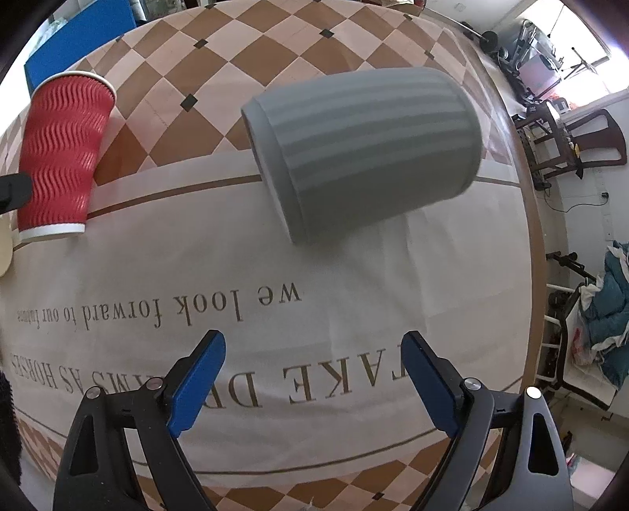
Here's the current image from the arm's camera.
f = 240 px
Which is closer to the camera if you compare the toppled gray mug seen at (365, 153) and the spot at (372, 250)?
the toppled gray mug seen at (365, 153)

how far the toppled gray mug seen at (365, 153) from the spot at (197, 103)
roughly 14.8 centimeters

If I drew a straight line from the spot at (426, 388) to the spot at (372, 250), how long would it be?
roughly 9.7 centimeters

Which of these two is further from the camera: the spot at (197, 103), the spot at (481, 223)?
the spot at (481, 223)

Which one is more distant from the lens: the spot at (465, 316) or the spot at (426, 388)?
the spot at (465, 316)

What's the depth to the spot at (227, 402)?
roughly 14.3 centimeters

